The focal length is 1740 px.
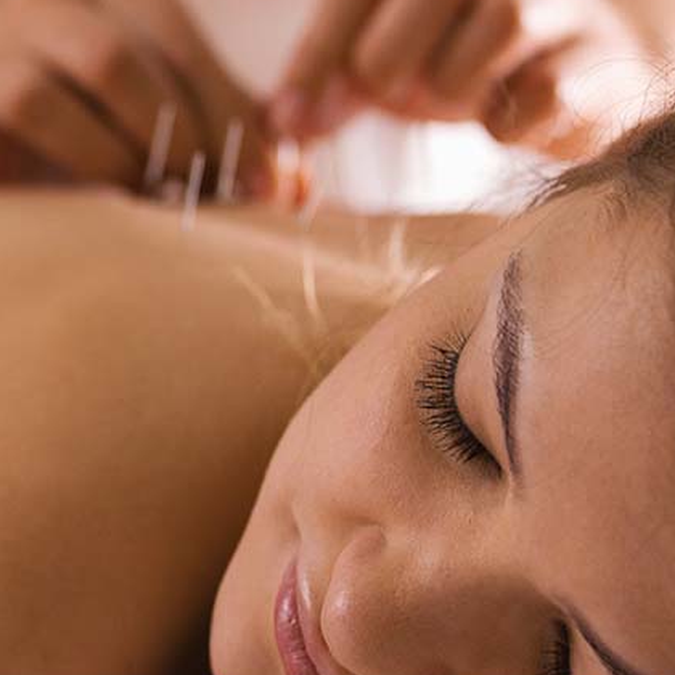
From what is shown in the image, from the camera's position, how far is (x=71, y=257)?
0.79 meters

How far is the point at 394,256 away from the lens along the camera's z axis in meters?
0.83

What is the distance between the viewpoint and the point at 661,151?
0.59 metres

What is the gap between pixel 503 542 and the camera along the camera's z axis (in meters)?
0.54

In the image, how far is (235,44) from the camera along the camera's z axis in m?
1.23

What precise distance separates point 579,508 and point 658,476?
0.09 ft

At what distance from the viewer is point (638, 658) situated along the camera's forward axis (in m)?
0.50

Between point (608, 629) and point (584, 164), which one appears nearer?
point (608, 629)

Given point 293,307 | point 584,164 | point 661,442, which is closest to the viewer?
point 661,442

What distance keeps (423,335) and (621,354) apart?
117 millimetres

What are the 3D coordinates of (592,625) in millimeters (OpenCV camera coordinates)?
(74, 84, 513)

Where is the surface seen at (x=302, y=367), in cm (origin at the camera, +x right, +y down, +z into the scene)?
(-1, 1, 75)

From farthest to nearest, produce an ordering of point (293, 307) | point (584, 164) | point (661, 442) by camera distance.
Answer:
point (293, 307) > point (584, 164) > point (661, 442)

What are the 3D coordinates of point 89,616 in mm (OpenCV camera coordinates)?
(-94, 105, 660)

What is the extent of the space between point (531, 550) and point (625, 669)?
4 cm

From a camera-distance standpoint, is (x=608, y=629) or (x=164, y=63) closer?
(x=608, y=629)

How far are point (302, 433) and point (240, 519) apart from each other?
0.08 meters

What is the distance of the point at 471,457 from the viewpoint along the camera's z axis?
57cm

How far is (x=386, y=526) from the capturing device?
0.58m

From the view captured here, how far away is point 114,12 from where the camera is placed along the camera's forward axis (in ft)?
2.84

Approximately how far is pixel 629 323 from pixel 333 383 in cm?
16

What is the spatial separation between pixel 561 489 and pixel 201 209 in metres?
0.41

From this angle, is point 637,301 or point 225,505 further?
point 225,505
